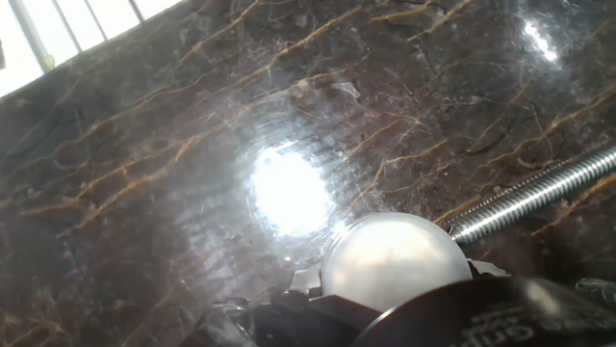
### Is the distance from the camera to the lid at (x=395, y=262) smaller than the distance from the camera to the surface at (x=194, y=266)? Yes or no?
Yes

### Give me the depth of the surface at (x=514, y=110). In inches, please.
About 11.1 inches.

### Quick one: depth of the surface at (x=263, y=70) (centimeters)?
I'd say 28.9 centimeters.

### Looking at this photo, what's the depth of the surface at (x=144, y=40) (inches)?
It's about 11.5 inches away.

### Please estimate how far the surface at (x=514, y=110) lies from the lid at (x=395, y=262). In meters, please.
Around 0.152 meters, point to point.

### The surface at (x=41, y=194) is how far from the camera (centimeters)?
Depth: 28.0 centimeters.

